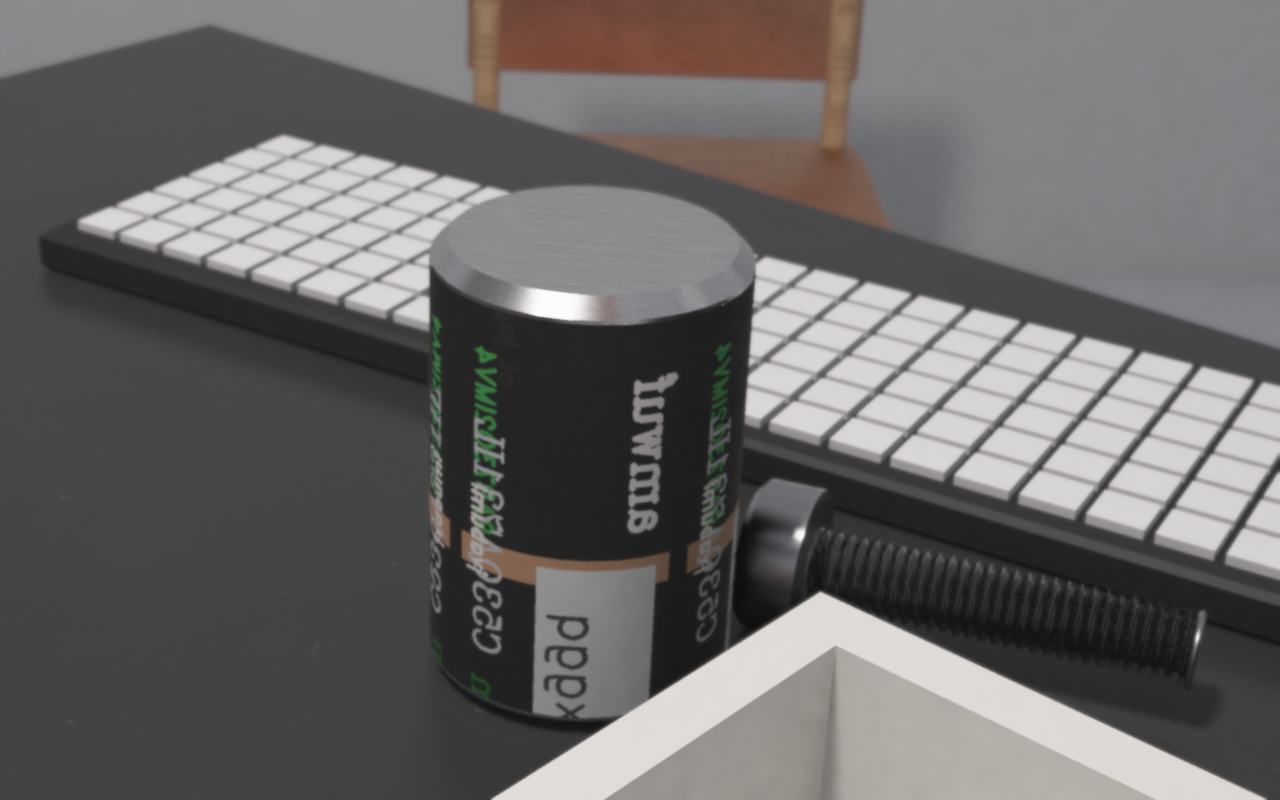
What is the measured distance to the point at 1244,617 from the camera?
526 mm

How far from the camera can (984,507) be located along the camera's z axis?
0.555m

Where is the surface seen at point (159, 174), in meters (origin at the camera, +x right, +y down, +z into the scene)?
(-0.187, -0.088, 0.795)

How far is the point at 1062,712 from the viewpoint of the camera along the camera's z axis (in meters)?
0.363

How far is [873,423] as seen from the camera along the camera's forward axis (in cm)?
59.5

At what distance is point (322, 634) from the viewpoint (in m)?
0.511

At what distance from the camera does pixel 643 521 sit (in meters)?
0.455

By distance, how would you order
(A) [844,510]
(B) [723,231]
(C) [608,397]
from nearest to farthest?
(C) [608,397] → (B) [723,231] → (A) [844,510]

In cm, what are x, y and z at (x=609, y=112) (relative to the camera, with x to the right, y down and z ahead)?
(-4.5, -42.1, 299.5)

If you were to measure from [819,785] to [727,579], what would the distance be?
0.328 ft

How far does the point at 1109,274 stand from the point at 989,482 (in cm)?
266.4

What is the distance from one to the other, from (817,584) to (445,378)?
4.47 inches

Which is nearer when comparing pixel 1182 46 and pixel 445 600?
pixel 445 600

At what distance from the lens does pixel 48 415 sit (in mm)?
610

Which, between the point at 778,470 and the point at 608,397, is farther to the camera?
the point at 778,470

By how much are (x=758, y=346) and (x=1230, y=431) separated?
0.470ft

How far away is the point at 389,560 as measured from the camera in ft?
1.784
